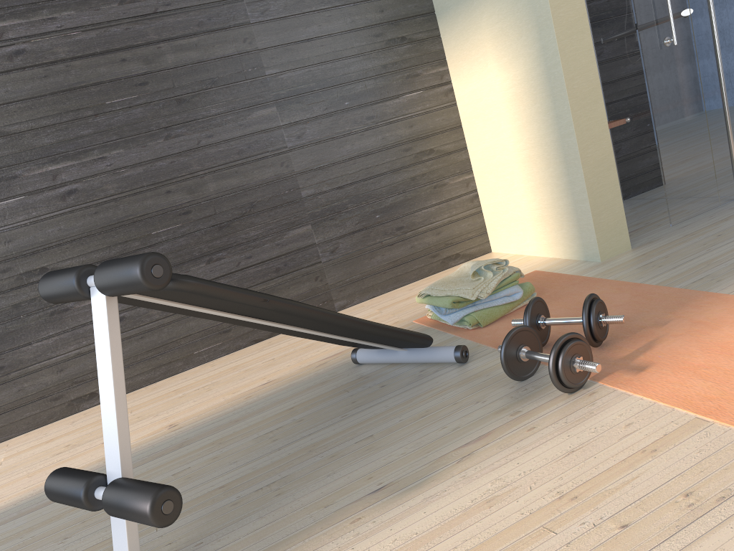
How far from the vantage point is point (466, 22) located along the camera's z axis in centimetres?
329

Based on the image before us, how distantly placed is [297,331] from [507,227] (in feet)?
6.38

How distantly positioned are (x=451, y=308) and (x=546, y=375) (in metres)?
0.65

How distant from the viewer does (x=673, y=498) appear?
1.29 m

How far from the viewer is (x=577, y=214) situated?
3.02 m

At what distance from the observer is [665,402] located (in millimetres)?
1642

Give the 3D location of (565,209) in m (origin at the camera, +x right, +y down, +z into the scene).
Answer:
(0.97, -0.32, 3.09)

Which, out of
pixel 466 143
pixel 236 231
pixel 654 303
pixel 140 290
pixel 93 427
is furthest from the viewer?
pixel 466 143

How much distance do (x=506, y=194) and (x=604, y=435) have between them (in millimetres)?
2083

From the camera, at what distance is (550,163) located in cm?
307

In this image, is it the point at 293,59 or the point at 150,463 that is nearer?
the point at 150,463

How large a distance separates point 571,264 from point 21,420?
2649 millimetres

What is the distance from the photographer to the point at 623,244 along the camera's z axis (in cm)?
304

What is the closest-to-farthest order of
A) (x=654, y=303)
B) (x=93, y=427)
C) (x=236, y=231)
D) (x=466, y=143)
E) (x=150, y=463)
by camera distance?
(x=150, y=463), (x=654, y=303), (x=93, y=427), (x=236, y=231), (x=466, y=143)

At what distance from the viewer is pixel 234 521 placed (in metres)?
1.66

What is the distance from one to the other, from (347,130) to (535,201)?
1047 millimetres

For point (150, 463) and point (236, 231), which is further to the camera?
point (236, 231)

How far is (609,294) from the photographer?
2.53 m

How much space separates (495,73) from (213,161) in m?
1.48

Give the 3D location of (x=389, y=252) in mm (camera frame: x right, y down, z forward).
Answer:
(125, -125, 3519)

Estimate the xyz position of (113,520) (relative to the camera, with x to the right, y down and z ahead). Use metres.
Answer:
(-0.57, 0.55, 1.44)

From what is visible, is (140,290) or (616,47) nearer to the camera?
(140,290)

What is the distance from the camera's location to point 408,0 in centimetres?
343
